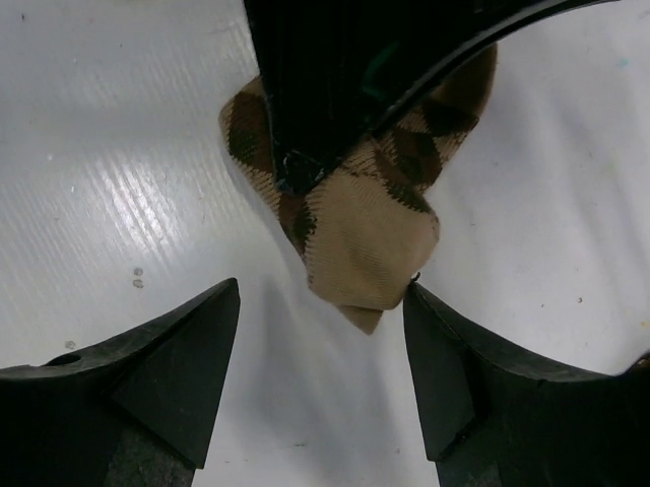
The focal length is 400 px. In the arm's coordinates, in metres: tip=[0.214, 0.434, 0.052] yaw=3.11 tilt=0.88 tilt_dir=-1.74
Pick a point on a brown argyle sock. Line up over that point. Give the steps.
Brown argyle sock: pixel (364, 228)
Spot straight below the gripper: (319, 291)
Gap right in the picture: about 0.012 m
Gap up in the picture: about 0.023 m
Picture right, in the arm's axes = (cos(yaw), sin(yaw)) = (cos(3.11), sin(3.11)) = (-1.000, 0.032)
Picture up, in the arm's axes = (-sin(yaw), cos(yaw)) = (-0.032, -1.000)
Move = gap right * picture right + gap up * picture up = 0.012 * (-1.000, 0.032) + 0.023 * (-0.032, -1.000) = (-0.013, -0.023) m
Target = tip + move = (0.214, 0.434) + (-0.013, -0.023) = (0.201, 0.411) m
Length of the move = sqrt((-0.013)^2 + (-0.023)^2) = 0.026 m
Lined up to begin with (within 0.02 m)? 0.026 >= 0.02, so no
